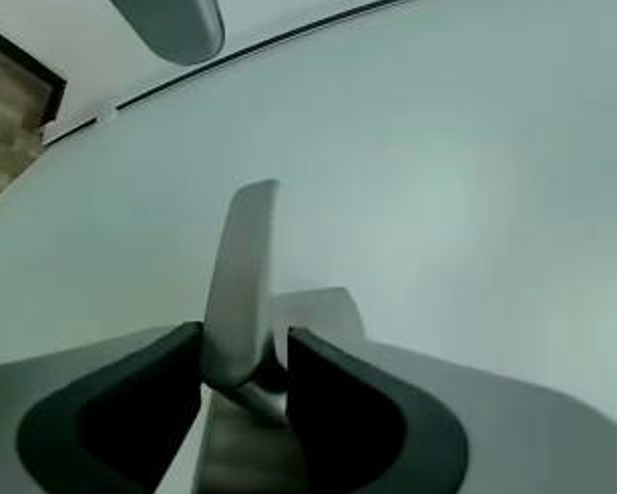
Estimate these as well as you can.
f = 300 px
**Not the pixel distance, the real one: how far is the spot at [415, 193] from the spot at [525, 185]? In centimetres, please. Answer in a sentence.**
The distance separating the spot at [415, 193] and the spot at [525, 185] is roughly 17.8 centimetres.

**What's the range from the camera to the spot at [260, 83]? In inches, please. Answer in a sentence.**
The spot at [260, 83] lies at roughly 23.4 inches from the camera.

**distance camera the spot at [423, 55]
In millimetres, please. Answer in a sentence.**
The spot at [423, 55] has a depth from the camera of 511 millimetres.

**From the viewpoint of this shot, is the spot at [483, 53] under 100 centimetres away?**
Yes.

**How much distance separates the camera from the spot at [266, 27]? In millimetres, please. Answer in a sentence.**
The spot at [266, 27] sits 579 millimetres from the camera.

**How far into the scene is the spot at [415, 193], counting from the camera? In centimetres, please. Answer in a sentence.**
Measured from the camera, the spot at [415, 193] is 48.2 centimetres away.

